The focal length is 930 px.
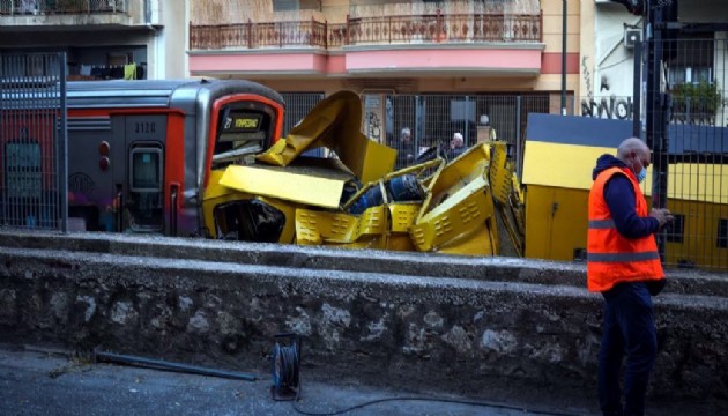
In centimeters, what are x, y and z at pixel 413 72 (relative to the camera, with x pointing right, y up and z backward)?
(123, 341, -2325)

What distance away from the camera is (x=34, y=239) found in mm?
7258

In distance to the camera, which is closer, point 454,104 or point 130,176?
point 130,176

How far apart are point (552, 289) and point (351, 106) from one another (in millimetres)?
4822

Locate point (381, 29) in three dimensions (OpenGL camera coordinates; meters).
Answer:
(0.46, 4.54, -23.58)

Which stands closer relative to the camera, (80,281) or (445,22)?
(80,281)

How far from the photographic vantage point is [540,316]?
5621mm

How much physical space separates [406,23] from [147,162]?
13979mm

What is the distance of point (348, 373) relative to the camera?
598cm

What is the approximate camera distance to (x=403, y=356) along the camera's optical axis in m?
5.86

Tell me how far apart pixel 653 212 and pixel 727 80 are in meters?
1.57

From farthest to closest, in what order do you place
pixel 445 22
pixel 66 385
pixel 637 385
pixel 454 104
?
pixel 445 22, pixel 454 104, pixel 66 385, pixel 637 385

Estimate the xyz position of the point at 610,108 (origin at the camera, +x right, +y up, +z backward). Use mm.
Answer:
(4218, 1709, -15836)

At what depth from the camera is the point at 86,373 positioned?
629cm

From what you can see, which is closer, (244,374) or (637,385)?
(637,385)

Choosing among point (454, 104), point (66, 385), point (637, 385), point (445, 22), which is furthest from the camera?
point (445, 22)

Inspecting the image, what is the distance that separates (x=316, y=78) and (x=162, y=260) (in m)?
19.0

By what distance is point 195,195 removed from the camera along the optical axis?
9.86 m

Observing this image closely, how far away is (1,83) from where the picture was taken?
7656 millimetres

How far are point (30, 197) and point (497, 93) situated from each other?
17.4m

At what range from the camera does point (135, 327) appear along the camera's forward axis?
6.43 meters

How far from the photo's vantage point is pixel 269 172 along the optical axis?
30.0 ft

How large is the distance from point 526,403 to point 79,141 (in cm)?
666
